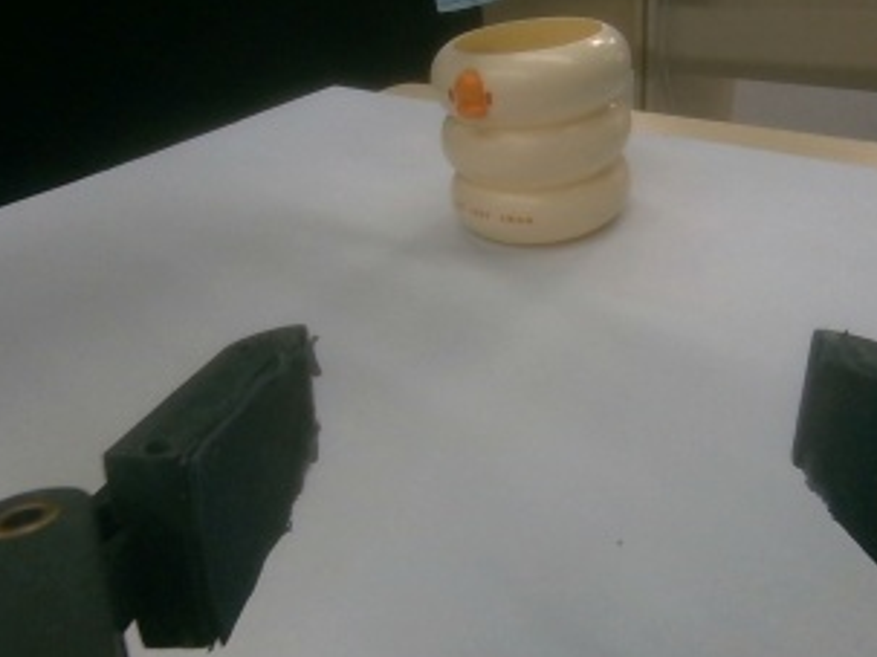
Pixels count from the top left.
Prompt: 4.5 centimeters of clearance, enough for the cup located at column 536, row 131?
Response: No.

